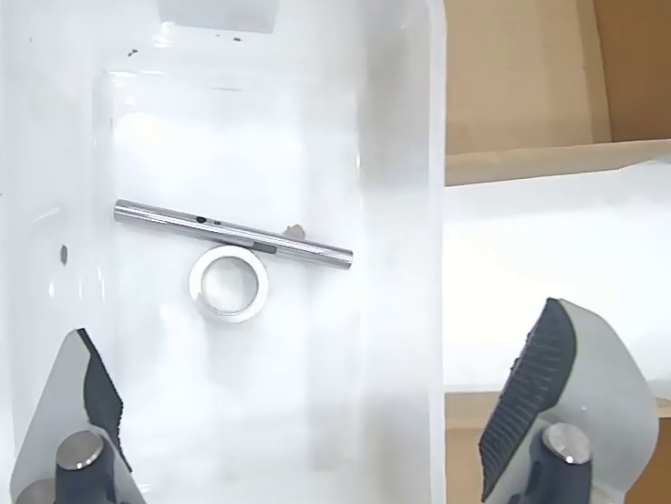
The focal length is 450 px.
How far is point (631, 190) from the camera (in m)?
0.37
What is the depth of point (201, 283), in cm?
28.8
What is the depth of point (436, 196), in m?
0.22
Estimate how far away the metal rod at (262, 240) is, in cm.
28.6
